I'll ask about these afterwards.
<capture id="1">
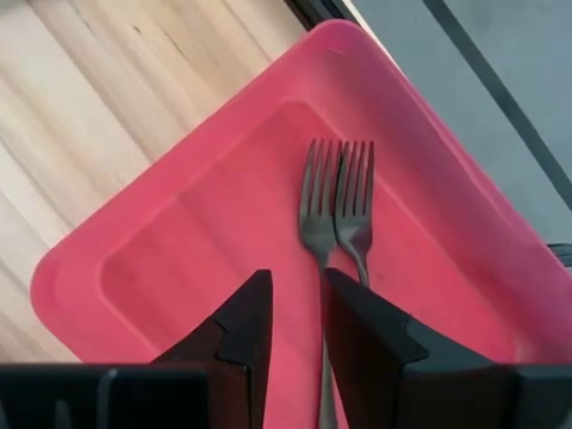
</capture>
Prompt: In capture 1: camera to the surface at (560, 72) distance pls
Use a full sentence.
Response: The surface at (560, 72) has a depth from the camera of 56.8 in.

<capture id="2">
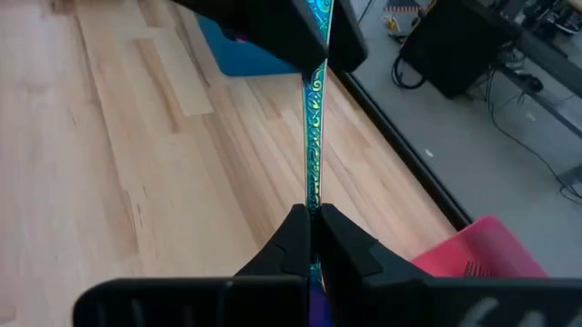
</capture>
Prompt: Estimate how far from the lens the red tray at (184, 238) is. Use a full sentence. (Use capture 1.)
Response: From the lens, the red tray at (184, 238) is about 8.4 in away.

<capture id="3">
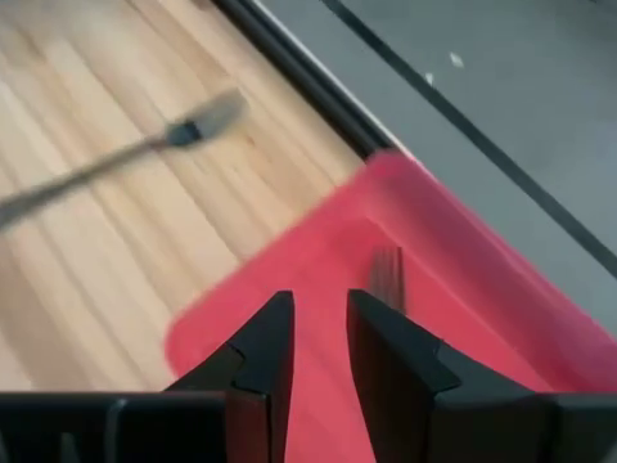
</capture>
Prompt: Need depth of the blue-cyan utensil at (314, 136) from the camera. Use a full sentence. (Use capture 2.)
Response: The distance from the camera to the blue-cyan utensil at (314, 136) comes out to 4.0 in.

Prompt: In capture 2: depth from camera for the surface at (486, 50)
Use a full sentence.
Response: Measured from the camera, the surface at (486, 50) is 79.1 in away.

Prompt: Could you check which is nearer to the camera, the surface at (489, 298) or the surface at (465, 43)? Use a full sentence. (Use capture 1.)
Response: Comparing the surface at (489, 298) and the surface at (465, 43), the smaller distance from the camera belongs to the surface at (489, 298).

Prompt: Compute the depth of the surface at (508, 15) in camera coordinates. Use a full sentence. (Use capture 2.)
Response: Measured from the camera, the surface at (508, 15) is 89.9 in away.

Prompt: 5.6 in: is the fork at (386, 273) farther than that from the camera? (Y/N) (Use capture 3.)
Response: Y

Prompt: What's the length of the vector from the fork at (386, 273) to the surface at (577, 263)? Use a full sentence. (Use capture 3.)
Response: In the real scene, the fork at (386, 273) and the surface at (577, 263) are separated by 51.8 in, point to point.

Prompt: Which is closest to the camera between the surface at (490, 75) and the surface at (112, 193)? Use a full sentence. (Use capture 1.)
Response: Between the surface at (490, 75) and the surface at (112, 193), the one that comes first in depth is the surface at (112, 193).

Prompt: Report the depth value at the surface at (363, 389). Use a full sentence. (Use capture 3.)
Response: Measured from the camera, the surface at (363, 389) is 3.7 in away.

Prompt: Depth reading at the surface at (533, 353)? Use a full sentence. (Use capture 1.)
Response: The estimated depth of the surface at (533, 353) from the camera is 10.2 in.

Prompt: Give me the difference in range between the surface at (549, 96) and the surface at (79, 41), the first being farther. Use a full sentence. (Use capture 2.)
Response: Along the optical axis, the surface at (549, 96) is offset behind the surface at (79, 41) by 73.1 in.

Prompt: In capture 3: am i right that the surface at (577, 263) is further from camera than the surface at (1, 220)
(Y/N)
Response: Y

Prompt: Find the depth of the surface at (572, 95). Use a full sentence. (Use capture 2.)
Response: The surface at (572, 95) has a depth from the camera of 86.9 in.

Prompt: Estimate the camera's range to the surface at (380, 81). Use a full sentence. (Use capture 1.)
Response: The camera depth at the surface at (380, 81) is 7.9 in.

